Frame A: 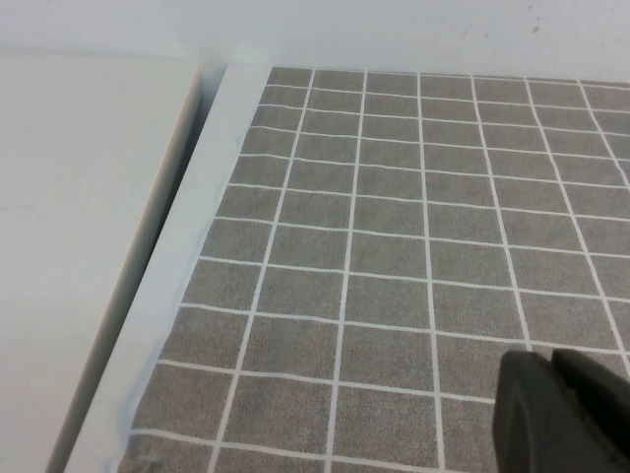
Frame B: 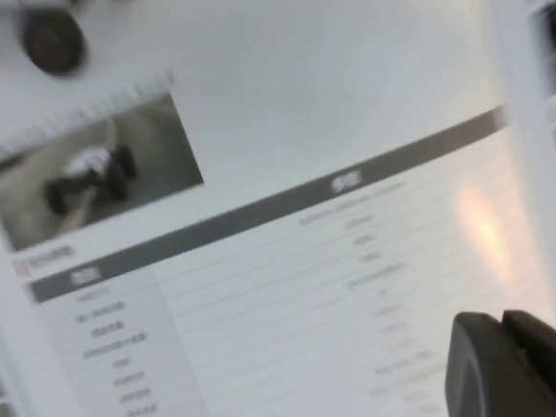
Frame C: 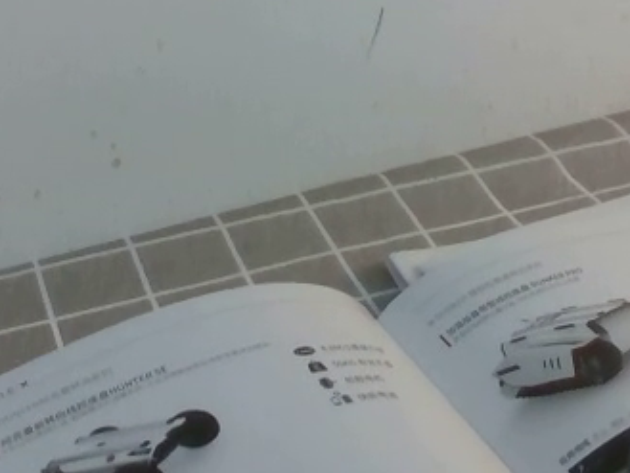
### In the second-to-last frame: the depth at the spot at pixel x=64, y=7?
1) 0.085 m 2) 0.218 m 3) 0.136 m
2

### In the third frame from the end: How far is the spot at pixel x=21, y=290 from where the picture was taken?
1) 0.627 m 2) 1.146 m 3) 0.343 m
3

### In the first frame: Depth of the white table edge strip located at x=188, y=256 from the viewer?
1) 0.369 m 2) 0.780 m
1

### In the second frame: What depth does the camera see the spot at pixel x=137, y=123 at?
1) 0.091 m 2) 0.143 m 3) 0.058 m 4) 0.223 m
4

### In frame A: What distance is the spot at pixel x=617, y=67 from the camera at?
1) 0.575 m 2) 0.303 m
1

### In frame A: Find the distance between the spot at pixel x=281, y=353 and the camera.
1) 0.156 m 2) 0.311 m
2

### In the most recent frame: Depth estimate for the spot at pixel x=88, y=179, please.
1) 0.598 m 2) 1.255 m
1

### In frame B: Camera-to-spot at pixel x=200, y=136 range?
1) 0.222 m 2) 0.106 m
1

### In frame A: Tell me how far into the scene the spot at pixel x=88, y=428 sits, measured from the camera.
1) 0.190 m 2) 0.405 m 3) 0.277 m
3

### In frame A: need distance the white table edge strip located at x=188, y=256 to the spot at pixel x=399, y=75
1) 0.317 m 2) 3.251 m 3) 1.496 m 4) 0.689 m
1

